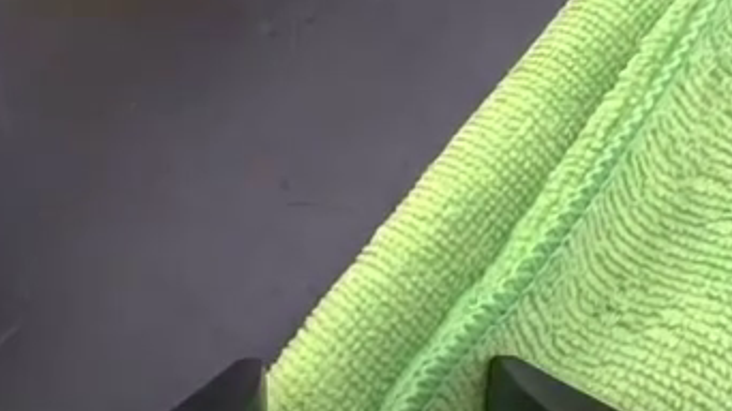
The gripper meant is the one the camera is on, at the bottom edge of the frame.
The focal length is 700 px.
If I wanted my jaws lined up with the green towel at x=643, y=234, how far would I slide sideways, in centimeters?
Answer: 5.1 centimeters right
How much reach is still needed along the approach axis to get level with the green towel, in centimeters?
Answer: approximately 2.8 centimeters
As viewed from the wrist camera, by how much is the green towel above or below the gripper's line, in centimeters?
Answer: 1.8 centimeters up
